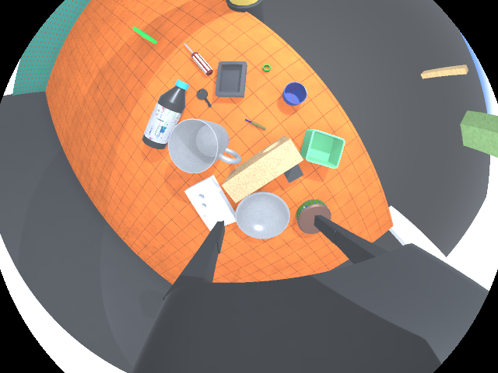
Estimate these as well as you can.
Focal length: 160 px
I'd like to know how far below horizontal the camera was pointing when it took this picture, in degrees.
~68°.
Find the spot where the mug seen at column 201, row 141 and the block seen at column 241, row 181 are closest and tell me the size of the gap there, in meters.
~0.01 m.
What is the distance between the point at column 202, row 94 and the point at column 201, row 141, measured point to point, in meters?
~0.11 m.
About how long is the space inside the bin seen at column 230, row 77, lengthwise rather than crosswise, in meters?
~0.06 m.
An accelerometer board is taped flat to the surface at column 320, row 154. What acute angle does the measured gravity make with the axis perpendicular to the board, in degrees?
~1°.
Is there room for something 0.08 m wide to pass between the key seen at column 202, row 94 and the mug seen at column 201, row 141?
No.
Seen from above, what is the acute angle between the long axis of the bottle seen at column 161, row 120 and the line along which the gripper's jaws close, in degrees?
~55°.
